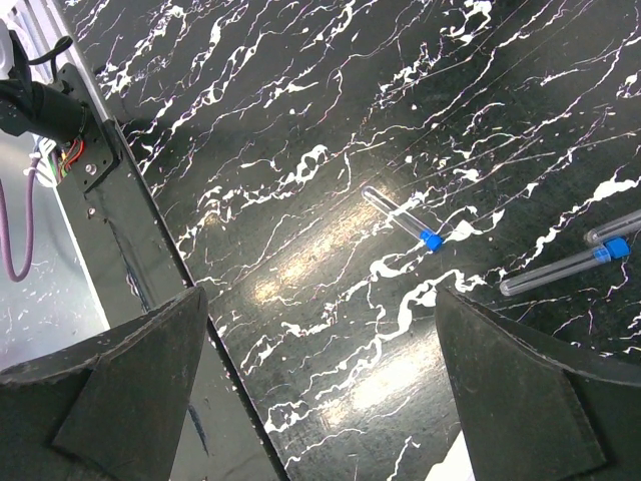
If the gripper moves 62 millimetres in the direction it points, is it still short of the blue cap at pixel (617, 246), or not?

yep

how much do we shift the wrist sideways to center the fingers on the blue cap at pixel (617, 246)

Something like 0.208 metres right.

